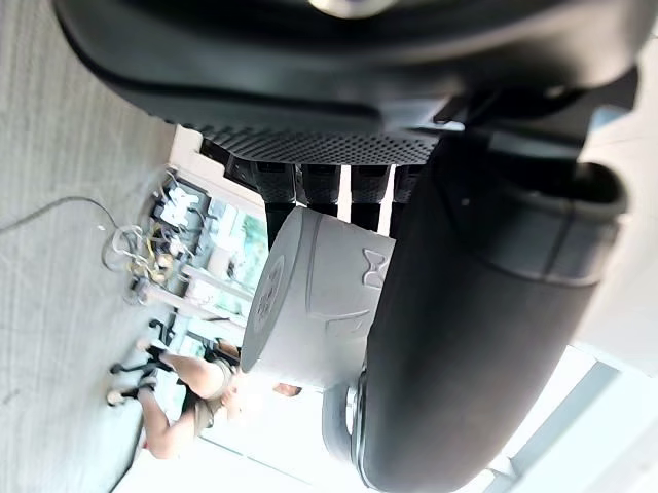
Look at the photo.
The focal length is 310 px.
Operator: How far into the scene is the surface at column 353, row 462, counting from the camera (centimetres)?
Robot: 8.4
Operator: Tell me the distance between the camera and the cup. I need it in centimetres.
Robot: 10.1
